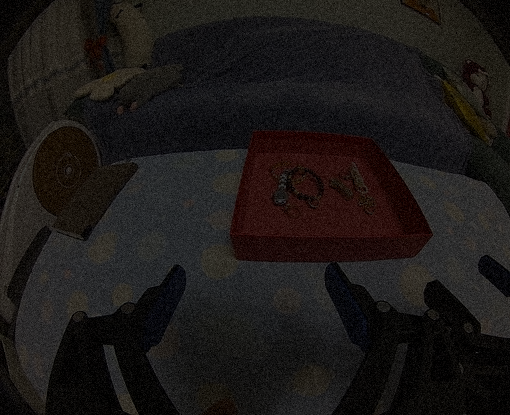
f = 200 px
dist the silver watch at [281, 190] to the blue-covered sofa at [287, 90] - 69 centimetres
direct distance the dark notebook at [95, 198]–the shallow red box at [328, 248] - 41 centimetres
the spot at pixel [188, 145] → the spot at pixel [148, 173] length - 51 centimetres
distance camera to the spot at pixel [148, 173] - 36 centimetres
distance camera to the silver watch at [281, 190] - 29 centimetres
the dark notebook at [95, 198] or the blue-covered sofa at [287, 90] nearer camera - the dark notebook
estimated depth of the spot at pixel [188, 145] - 81 centimetres
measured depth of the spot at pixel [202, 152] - 40 centimetres
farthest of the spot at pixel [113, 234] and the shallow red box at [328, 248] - the spot at pixel [113, 234]
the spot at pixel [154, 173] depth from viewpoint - 36 centimetres
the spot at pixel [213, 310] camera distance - 18 centimetres
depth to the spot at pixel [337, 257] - 20 centimetres
